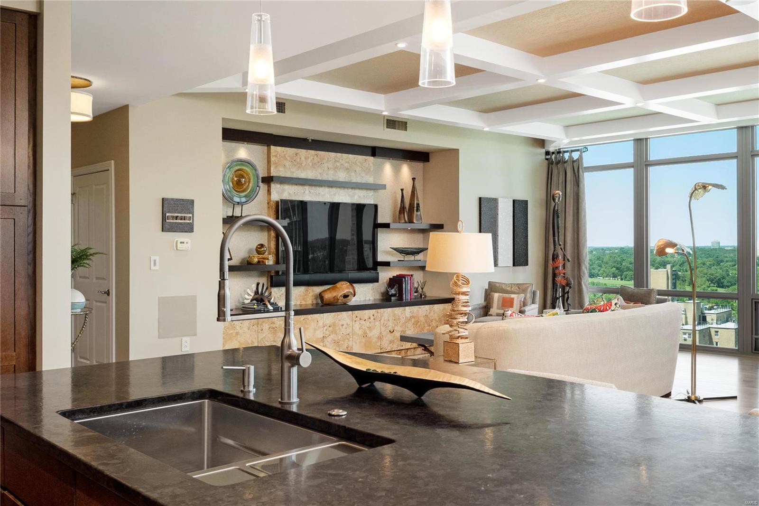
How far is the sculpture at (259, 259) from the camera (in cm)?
800.5
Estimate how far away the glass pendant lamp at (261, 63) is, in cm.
236.0
